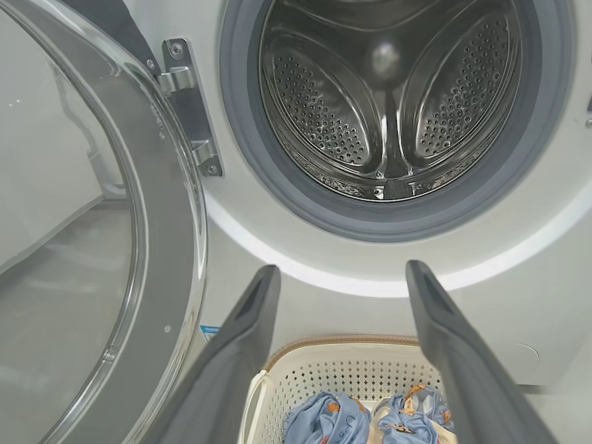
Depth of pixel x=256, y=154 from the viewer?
about 377 mm

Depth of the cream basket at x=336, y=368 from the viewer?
about 481 mm

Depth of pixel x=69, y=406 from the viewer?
about 194 mm

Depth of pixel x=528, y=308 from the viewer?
about 377 mm

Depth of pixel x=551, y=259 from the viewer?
about 335 mm

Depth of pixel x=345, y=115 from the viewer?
about 594 mm

